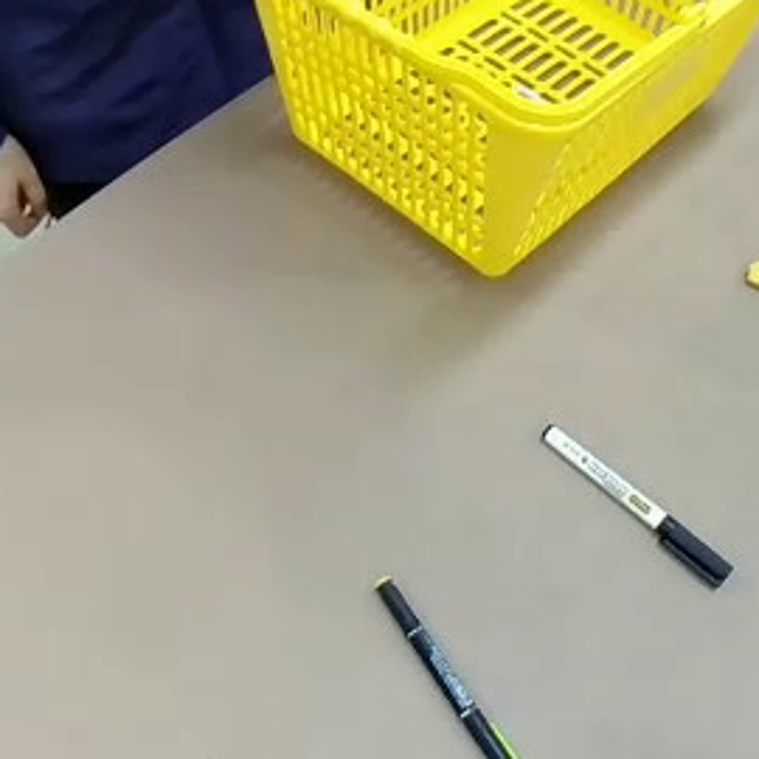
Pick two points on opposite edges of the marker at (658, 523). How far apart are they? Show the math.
Physical size ≈ 13.7 cm
Edges: (545, 429), (724, 578)
Size in the image = √((724 − 545)² + (578 − 429)²) = 233 px
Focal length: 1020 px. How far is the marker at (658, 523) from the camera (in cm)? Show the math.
Distance = focal length × physical size / size in the image = 1020 × 13.7 / 233 = 60.0 cm
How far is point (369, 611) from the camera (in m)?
0.548
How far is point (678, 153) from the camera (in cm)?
72.3
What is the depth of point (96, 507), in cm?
55.8
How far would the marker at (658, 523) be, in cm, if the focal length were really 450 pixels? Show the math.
Distance = focal length × physical size / size in the image = 450 × 13.7 / 233 = 26.5 cm
